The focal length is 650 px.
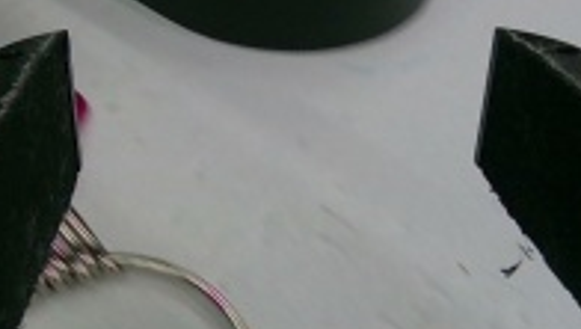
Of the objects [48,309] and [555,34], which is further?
[555,34]

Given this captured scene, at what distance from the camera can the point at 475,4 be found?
0.298m

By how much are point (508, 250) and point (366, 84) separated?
0.081 meters

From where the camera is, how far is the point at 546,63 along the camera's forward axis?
0.098m

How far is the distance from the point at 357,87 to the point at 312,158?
4.3cm

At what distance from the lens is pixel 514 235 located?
0.215m

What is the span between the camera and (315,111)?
0.786 feet

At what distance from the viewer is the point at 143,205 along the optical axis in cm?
20.2

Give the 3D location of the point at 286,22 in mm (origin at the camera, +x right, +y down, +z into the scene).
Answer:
(-2, -55, 247)

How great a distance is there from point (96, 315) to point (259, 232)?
0.054 meters

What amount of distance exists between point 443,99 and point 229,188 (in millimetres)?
95

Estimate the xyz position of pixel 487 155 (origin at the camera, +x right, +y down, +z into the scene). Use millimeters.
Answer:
(35, -2, 118)

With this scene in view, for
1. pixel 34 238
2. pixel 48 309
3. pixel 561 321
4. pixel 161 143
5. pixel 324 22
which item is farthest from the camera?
pixel 324 22

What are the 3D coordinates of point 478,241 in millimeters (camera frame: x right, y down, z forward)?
(58, 24, 212)

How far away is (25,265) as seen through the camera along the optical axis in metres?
0.085

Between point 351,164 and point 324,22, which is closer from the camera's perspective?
point 351,164

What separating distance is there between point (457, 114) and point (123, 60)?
0.425 feet

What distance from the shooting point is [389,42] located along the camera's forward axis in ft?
0.889

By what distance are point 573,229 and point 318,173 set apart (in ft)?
0.428

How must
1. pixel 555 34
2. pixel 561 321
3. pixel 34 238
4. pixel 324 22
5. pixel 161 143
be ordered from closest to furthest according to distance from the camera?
pixel 34 238 < pixel 561 321 < pixel 161 143 < pixel 324 22 < pixel 555 34

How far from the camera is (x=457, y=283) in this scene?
0.659 feet

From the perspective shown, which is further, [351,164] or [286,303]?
[351,164]

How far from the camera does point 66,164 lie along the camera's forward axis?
3.99 inches
